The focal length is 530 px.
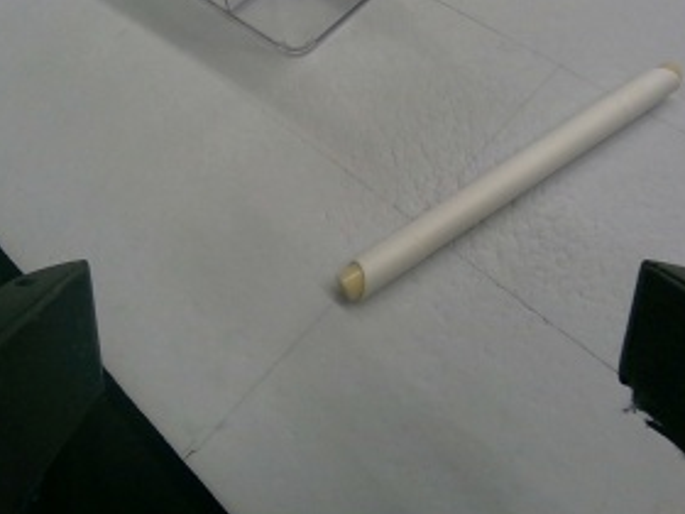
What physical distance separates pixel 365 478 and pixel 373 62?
15.9 cm

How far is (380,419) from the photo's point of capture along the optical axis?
0.540ft

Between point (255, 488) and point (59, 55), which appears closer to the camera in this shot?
point (255, 488)

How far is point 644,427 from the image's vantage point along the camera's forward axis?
6.33 inches

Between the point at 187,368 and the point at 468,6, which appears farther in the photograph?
the point at 468,6

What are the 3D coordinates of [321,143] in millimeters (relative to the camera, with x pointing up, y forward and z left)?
(44, 206, 8)

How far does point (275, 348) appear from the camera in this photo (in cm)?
17.5

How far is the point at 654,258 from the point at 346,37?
146mm

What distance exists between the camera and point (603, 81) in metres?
0.212

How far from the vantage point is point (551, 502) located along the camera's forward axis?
15.4cm

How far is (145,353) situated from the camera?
17.6 centimetres

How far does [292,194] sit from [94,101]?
0.100 metres

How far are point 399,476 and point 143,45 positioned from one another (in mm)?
205

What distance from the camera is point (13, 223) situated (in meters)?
0.198

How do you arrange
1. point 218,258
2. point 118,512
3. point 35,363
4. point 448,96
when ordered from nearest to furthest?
point 35,363 < point 118,512 < point 218,258 < point 448,96

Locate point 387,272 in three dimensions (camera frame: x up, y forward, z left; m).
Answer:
(-0.005, 0.174, -0.014)

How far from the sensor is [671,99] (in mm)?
207

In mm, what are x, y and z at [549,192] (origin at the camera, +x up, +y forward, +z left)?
(23, 194, -73)

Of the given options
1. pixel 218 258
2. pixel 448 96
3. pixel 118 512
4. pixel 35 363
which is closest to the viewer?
pixel 35 363

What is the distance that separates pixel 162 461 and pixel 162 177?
104 mm

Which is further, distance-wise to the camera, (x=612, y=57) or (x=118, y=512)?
(x=612, y=57)

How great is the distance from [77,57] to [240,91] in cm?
8.1

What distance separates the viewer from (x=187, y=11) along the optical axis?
239 millimetres
